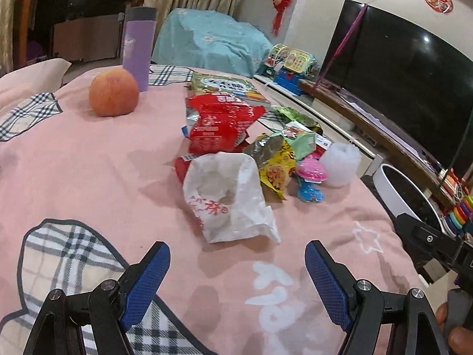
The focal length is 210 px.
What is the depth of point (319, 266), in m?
0.090
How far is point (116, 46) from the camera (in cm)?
237.7
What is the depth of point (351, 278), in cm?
7.3
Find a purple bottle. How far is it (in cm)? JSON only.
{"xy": [143, 34], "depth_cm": 29.9}
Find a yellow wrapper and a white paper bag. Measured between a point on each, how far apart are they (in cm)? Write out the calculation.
Yellow wrapper: pixel (274, 174), depth ≈ 23.0 cm
White paper bag: pixel (224, 195), depth ≈ 17.2 cm
Offset across the image ≈ 5.7 cm
Depth offset = 23.0 - 17.2 = 5.8 cm
Straight-line distance = √(offset across the image² + depth offset²) = √(5.7² + 5.8²) = 8.1 cm
